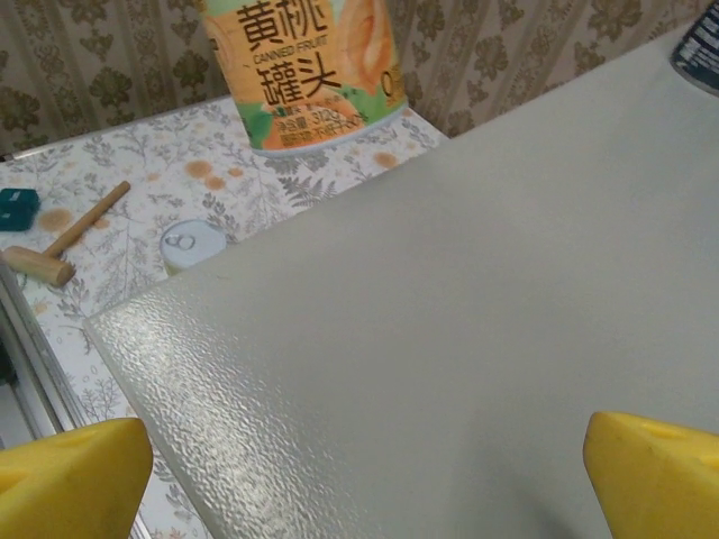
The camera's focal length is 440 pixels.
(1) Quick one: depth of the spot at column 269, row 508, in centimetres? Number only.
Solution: 11.0
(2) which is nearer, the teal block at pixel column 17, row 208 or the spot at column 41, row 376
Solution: spot at column 41, row 376
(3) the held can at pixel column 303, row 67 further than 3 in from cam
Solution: Yes.
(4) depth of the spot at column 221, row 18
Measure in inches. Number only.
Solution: 5.9
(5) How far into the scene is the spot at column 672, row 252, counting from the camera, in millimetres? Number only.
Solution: 200
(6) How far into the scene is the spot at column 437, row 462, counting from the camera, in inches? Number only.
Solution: 4.9
